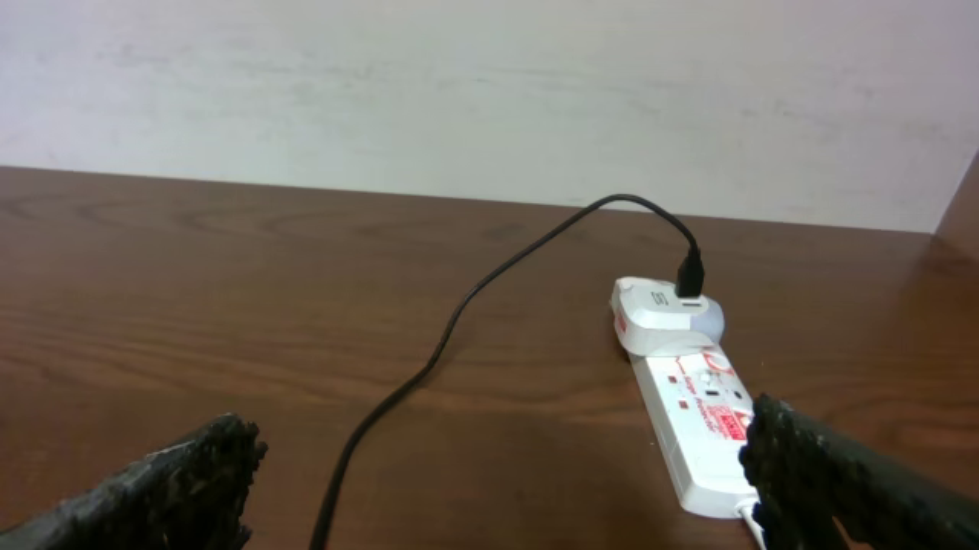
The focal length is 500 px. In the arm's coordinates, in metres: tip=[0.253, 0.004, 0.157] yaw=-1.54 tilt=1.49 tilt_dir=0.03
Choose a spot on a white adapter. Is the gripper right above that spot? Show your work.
White adapter: pixel (667, 327)
Spot straight below the gripper: below the picture
Error right in the picture ≈ 0.126 m
Error up in the picture ≈ 0.204 m
Picture right, in the arm's axes = (cos(yaw), sin(yaw)) = (cos(-1.54), sin(-1.54)) = (0.031, -1.000)
Picture up, in the arm's axes = (-sin(yaw), cos(yaw)) = (1.000, 0.031)
Move = error right × picture right + error up × picture up = 0.126 × (0.031, -1.000) + 0.204 × (1.000, 0.031) = (0.208, -0.120) m
Goal = tip + move = (0.253, 0.004) + (0.208, -0.120) = (0.461, -0.116) m
Distance to move = √(0.208² + (-0.120)²) = 0.240 m
Lined up (within 0.02 m)? 0.240 ≥ 0.02, so no
